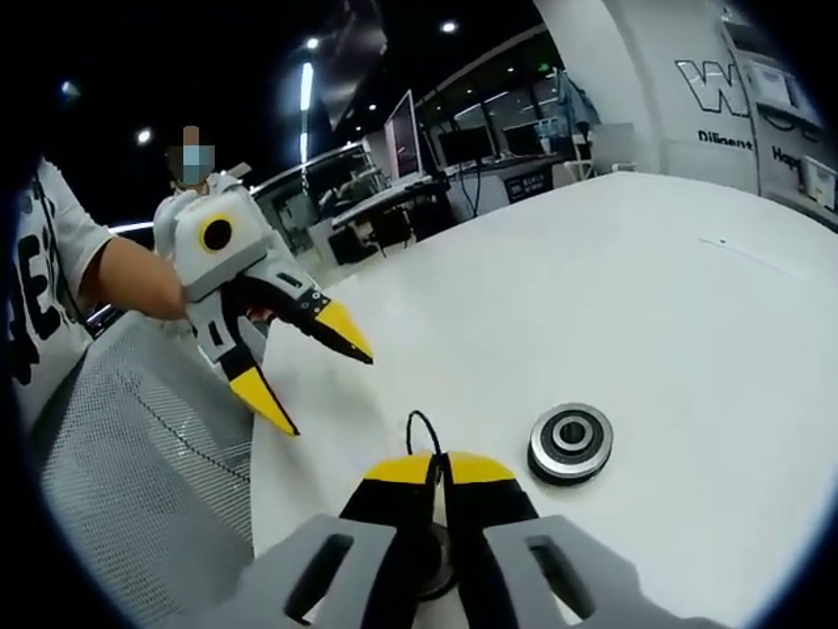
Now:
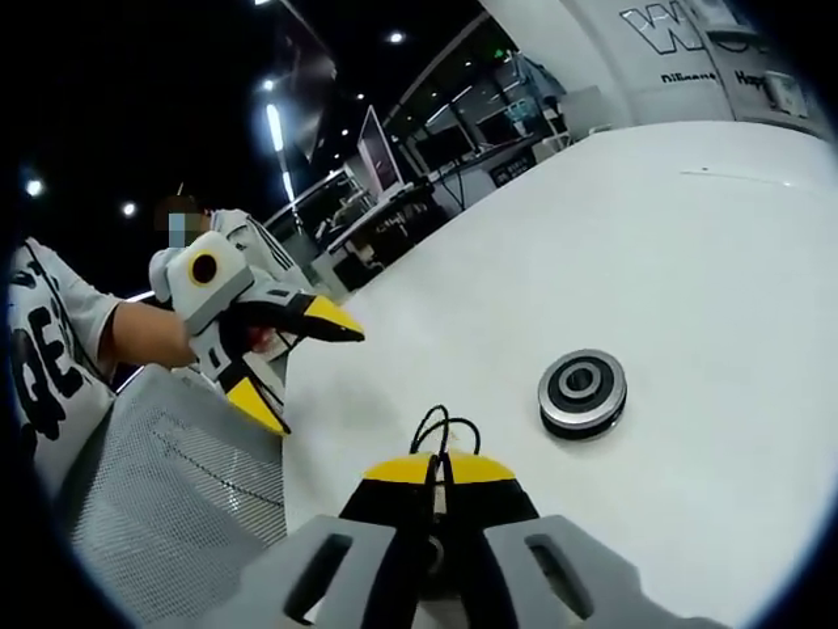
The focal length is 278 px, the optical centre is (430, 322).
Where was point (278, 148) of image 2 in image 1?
[303, 108]
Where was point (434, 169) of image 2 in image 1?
[451, 164]
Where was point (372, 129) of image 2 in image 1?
[404, 112]
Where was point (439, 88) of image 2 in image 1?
[475, 86]
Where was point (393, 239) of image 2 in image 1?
[395, 225]
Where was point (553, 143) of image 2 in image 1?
[574, 168]
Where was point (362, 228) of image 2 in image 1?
[369, 210]
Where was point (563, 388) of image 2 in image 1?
[556, 437]
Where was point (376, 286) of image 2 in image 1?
[372, 273]
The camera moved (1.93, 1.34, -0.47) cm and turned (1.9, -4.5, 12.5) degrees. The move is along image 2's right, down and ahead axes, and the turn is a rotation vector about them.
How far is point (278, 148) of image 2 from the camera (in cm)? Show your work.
Same point in image 1: (303, 108)
Lens distortion: too large to triangulate
Estimated depth ≈ 269.7 cm
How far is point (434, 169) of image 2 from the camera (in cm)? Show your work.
Same point in image 1: (451, 164)
Lens distortion: too large to triangulate
Estimated depth ≈ 226.0 cm
